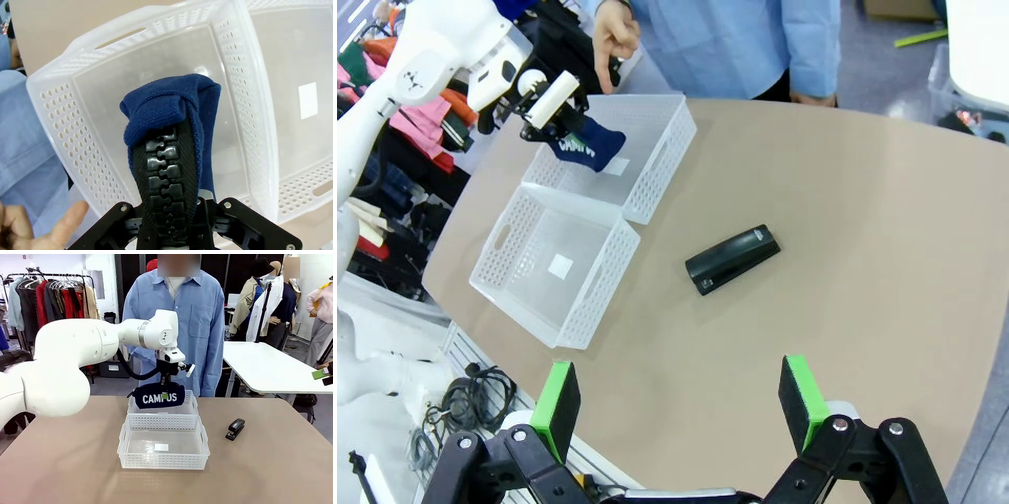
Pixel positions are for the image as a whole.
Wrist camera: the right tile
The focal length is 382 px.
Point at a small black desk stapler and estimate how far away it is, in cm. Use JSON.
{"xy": [733, 260], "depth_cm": 45.7}
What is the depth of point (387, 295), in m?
1.864
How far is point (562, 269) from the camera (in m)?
0.639
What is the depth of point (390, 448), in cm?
151.8
